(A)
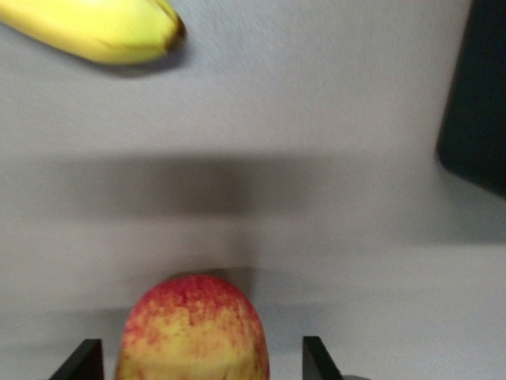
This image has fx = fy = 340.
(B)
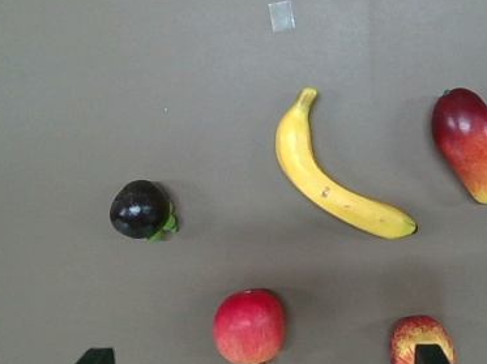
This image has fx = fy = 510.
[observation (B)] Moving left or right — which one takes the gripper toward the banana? Right
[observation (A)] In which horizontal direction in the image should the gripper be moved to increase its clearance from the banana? Right
